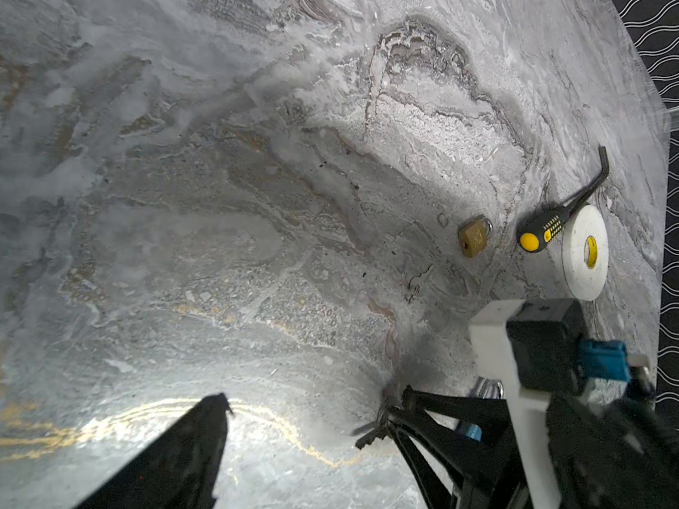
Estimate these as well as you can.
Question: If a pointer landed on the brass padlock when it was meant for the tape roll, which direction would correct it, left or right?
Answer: Right.

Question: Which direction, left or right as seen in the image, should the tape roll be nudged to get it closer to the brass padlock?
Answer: Left.

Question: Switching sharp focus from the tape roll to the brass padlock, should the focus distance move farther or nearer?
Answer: Nearer.

